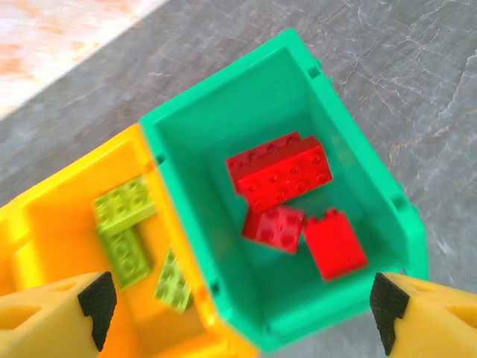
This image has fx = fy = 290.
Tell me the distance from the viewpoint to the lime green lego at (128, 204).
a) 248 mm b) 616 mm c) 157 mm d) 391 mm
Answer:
a)
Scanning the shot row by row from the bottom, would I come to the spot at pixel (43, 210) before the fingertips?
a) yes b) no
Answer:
b)
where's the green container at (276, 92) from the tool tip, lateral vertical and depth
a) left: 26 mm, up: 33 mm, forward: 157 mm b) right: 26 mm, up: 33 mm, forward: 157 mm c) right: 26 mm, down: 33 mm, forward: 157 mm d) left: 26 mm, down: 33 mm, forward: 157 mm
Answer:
b)
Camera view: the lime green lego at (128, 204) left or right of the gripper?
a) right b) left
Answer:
b)
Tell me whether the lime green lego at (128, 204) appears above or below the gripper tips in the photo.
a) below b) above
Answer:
b)
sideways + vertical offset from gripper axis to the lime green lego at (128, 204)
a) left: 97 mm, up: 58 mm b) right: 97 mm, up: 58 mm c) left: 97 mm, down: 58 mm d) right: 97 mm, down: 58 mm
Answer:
c)
